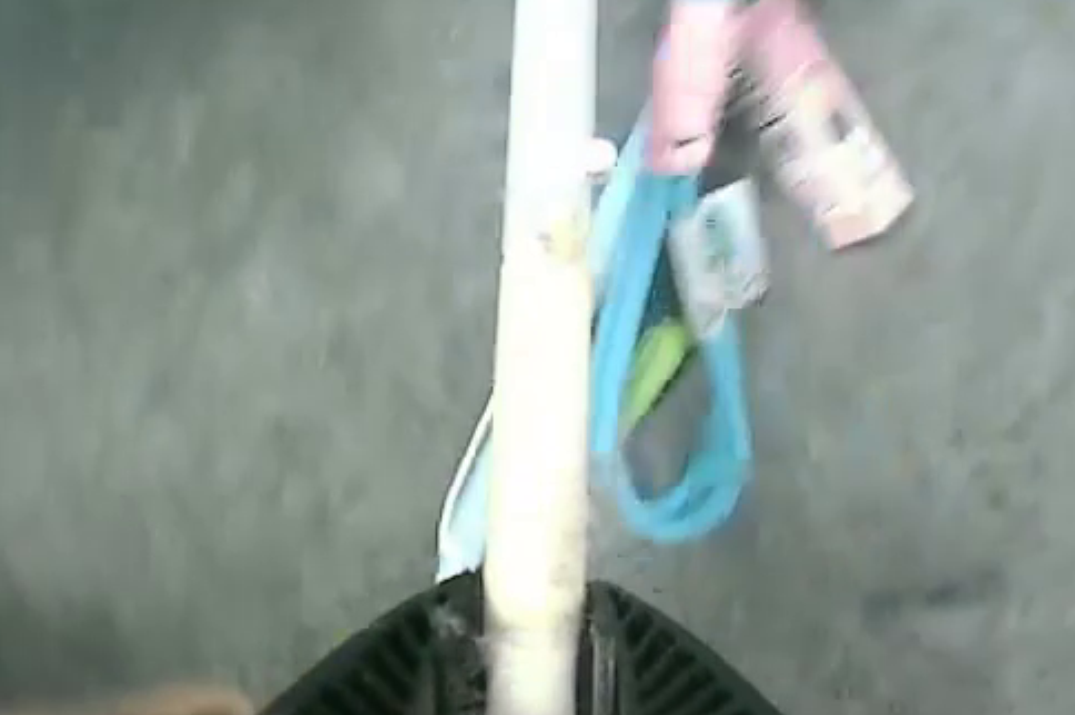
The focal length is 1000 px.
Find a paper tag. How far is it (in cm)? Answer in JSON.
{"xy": [718, 245], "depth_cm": 24.0}
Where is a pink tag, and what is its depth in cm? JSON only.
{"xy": [831, 156], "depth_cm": 23.4}
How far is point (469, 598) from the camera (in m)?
0.13
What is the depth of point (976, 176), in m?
0.26
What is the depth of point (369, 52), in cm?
22.0
